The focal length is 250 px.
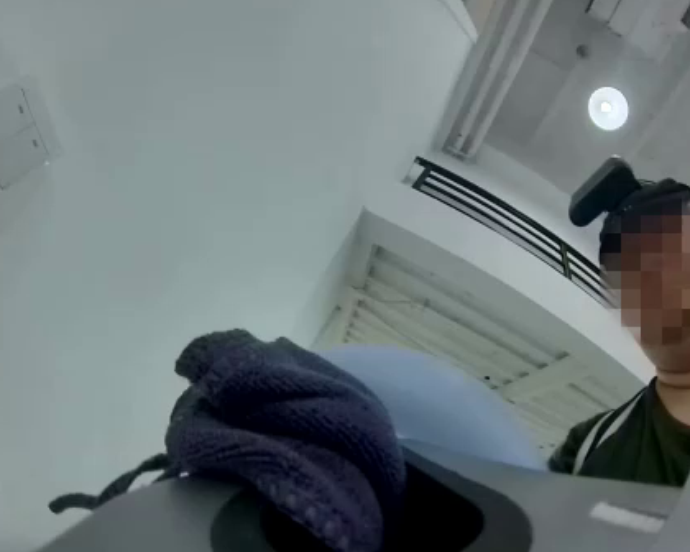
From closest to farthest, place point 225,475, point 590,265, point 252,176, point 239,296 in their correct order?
point 225,475 → point 252,176 → point 239,296 → point 590,265

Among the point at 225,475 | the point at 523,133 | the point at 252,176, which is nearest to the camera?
the point at 225,475

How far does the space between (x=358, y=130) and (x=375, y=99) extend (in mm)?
134

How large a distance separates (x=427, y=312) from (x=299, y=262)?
1452 millimetres

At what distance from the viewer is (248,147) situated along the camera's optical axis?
17.09 inches

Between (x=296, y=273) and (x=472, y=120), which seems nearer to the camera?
(x=296, y=273)

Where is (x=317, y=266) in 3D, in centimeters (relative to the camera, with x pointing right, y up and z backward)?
(-12.6, 4.3, -115.6)

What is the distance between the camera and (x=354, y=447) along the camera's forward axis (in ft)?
0.213

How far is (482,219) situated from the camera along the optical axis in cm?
189.3

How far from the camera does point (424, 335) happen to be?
225.7 centimetres

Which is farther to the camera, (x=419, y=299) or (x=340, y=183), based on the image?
(x=419, y=299)

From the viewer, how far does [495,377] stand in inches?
83.69

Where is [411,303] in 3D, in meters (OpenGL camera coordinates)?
(0.567, -0.224, -2.056)

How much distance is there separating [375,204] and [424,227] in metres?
0.306

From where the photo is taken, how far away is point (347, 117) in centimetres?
71.5

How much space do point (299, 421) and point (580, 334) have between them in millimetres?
1847

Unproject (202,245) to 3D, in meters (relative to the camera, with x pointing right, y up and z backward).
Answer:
(-0.266, 0.063, -0.442)

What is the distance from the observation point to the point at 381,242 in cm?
148.9

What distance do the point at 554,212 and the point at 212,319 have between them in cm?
358.8

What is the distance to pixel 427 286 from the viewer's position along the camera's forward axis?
188.6 cm

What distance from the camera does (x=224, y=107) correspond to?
0.340m

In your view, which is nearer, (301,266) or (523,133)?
(301,266)

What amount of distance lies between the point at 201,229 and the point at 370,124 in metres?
0.768
